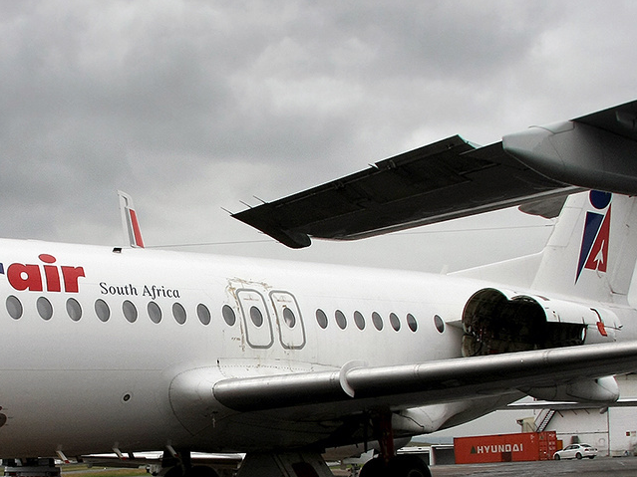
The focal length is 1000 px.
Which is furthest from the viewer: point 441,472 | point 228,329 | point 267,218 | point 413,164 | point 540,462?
point 540,462

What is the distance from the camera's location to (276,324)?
16.1 metres

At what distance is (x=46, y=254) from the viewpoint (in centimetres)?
1352

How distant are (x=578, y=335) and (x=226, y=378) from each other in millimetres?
7908

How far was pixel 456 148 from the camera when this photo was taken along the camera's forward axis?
6747 mm

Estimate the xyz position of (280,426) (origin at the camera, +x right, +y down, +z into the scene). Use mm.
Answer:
(-590, 2970, 15681)

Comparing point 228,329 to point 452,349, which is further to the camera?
point 452,349

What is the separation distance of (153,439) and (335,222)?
7.58m

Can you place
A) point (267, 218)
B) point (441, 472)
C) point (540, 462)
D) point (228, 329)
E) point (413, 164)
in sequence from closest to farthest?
1. point (413, 164)
2. point (267, 218)
3. point (228, 329)
4. point (441, 472)
5. point (540, 462)

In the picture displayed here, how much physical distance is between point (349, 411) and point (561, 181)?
1004cm

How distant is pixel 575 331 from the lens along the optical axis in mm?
19606

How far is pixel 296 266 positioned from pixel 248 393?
12.5ft

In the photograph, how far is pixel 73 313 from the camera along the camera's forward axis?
1315cm

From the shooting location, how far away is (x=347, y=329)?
17.2m

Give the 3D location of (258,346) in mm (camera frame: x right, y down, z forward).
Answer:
(-938, 1690, 15673)

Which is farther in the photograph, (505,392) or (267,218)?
(505,392)

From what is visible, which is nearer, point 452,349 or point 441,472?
point 452,349

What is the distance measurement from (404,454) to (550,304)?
5.19 meters

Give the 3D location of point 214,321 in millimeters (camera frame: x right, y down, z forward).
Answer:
(-1575, 1258, 15151)

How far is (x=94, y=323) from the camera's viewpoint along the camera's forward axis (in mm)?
13363

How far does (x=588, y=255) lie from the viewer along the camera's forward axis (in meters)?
20.7

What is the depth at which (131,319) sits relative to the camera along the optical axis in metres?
13.9

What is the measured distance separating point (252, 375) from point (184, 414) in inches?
49.9
